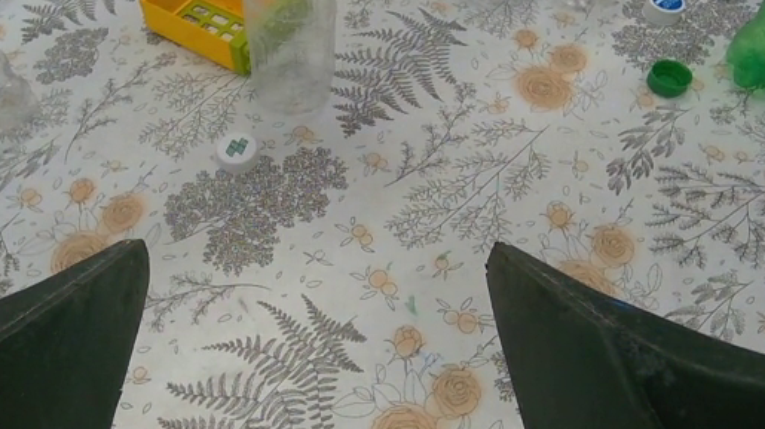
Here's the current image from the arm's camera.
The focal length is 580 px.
For a loop over y counting down from height-1 in top-left-origin pixel coordinates, which is reached first, the white cap at (664, 9) or the small green cap at (670, 77)?
The small green cap.
If the photo were read like a map with north at the top, which of the white cap at (664, 9) or the small green cap at (670, 77) would be further north?
The white cap.
Which side edge of the image is the small green cap at (670, 77) not close to, left or right?
Left.
If this photo were flipped top-to-bottom, on which side would the small green cap at (670, 77) appear, right or left?
Right.
